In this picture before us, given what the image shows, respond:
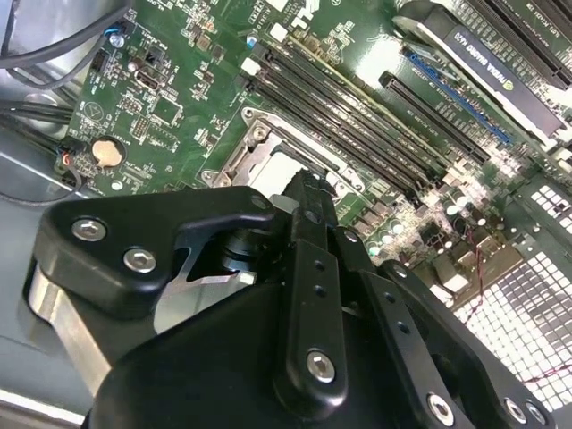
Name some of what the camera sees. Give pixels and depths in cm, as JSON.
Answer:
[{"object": "socket", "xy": [269, 164], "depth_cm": 24.2}]

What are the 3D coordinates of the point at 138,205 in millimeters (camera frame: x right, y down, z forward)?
(-35, -2, 84)

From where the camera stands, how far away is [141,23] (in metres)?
0.204

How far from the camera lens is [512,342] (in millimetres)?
226

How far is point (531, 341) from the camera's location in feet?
0.711

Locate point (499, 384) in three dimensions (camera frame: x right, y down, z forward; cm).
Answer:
(5.0, 4.0, 8.2)

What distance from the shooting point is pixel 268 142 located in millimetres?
233

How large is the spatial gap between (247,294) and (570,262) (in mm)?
232

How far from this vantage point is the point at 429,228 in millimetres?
276

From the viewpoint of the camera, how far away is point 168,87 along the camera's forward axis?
223 millimetres

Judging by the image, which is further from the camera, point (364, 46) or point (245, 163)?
point (245, 163)

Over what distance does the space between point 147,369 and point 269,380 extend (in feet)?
0.069

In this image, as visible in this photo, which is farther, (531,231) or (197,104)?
(531,231)

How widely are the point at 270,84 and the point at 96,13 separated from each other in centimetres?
11.3

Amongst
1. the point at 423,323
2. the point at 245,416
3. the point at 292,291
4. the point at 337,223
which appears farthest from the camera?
the point at 337,223

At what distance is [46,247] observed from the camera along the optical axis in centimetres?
6.6

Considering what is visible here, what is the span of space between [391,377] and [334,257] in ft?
0.118

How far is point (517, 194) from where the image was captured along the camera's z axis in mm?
255
